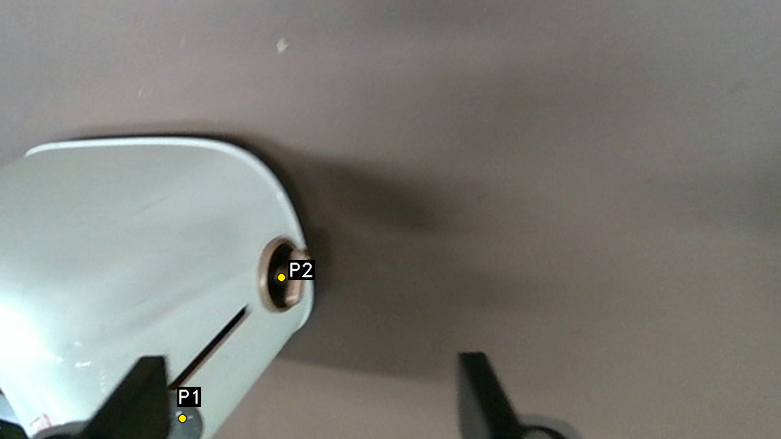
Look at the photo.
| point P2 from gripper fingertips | 150 millimetres |
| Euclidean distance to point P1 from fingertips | 90 millimetres |
